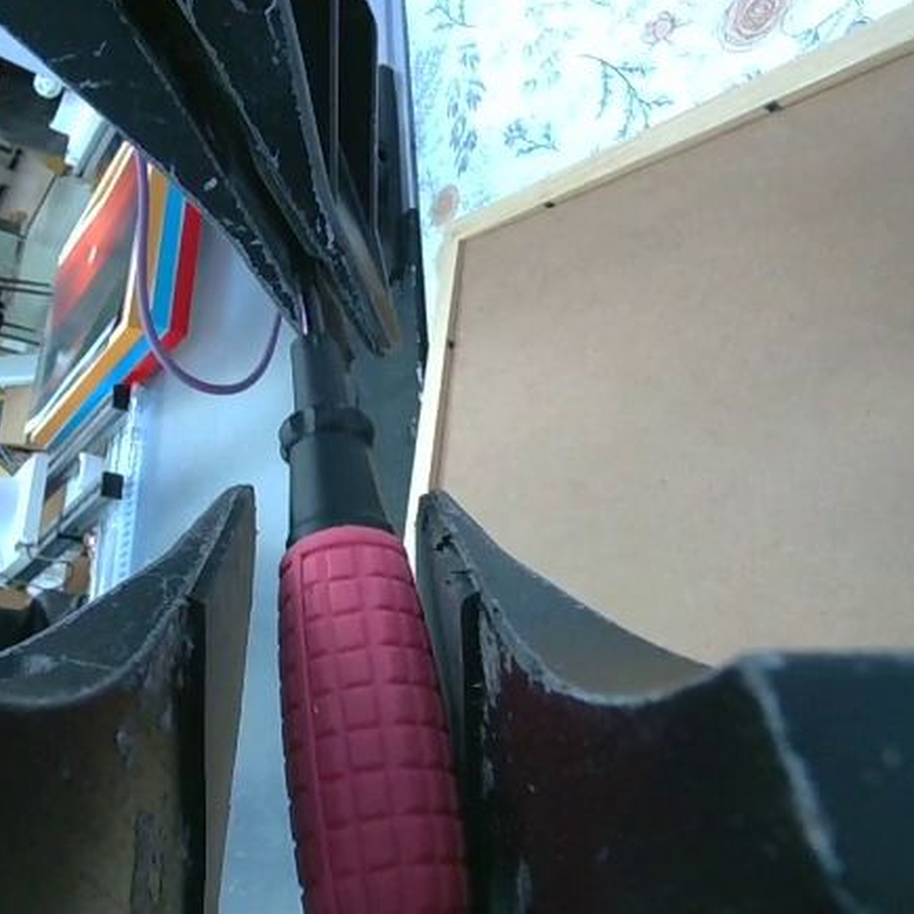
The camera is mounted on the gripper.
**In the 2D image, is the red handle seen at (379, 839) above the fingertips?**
no

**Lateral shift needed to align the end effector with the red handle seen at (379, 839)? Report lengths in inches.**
right: 0.2

